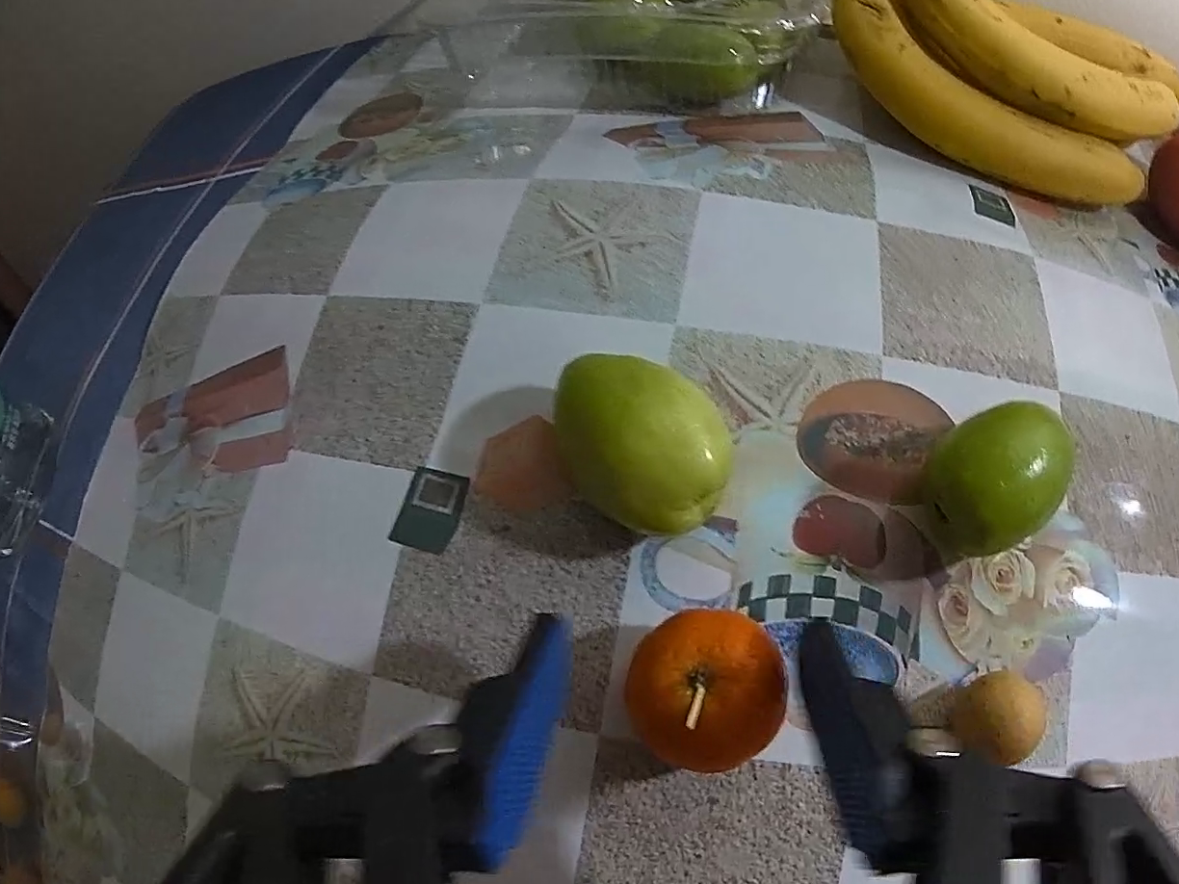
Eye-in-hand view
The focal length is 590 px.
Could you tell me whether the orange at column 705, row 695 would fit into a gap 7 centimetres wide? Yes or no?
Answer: Yes.
